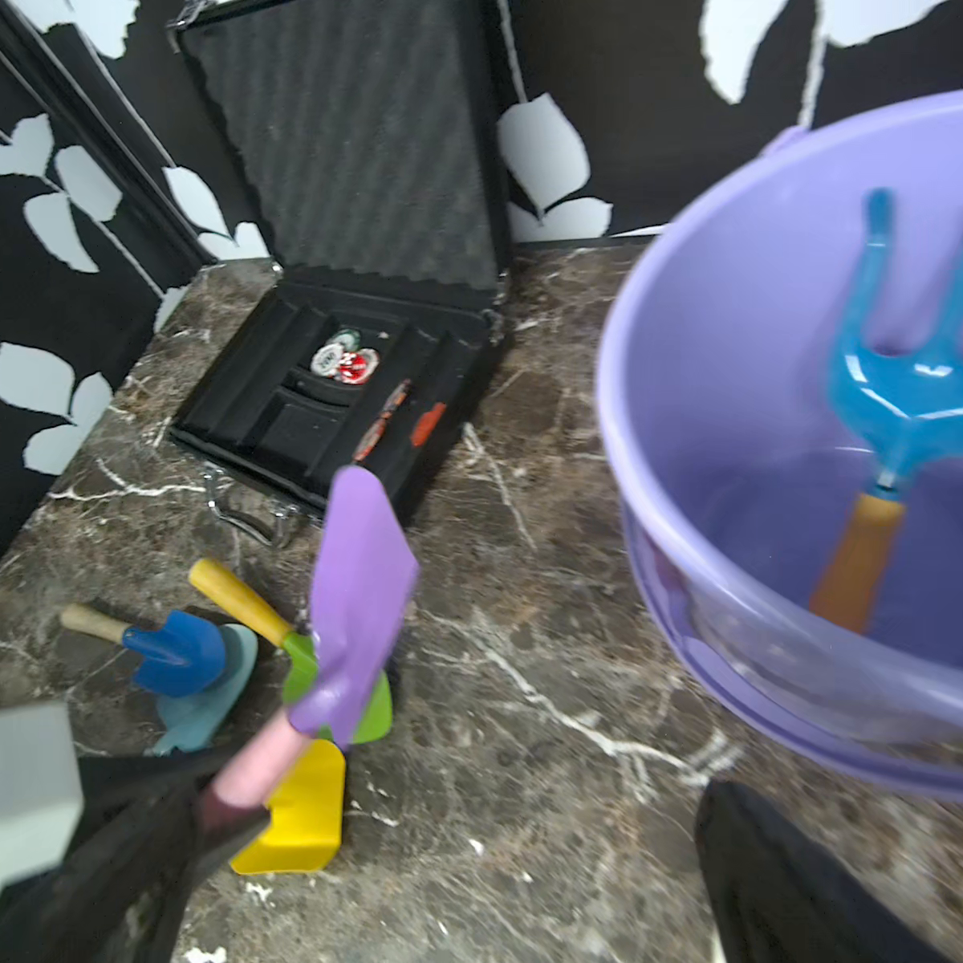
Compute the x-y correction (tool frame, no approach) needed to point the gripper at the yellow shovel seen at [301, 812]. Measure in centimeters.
8.9 centimetres to the left / 22.6 centimetres down
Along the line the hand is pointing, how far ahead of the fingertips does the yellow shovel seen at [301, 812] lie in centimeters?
about 15.4 centimetres
